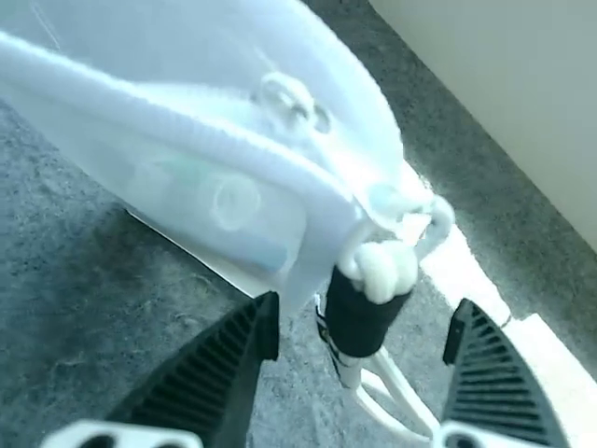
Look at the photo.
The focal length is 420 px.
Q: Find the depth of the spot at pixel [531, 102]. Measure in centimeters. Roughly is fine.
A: 38 centimeters
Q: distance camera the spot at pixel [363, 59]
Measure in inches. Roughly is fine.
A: 16 inches
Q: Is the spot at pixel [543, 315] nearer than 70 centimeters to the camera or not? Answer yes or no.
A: yes
